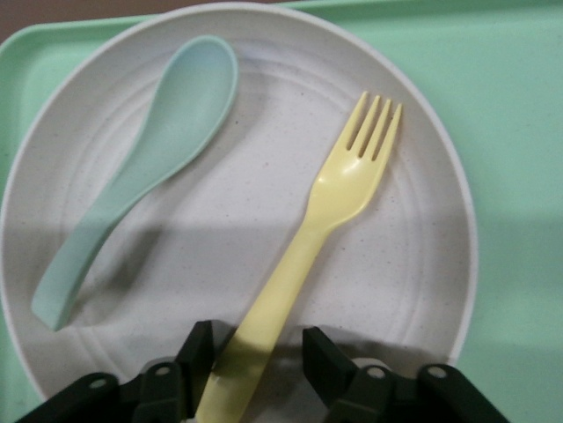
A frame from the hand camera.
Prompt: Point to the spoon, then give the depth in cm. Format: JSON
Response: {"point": [150, 159], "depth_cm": 15.6}

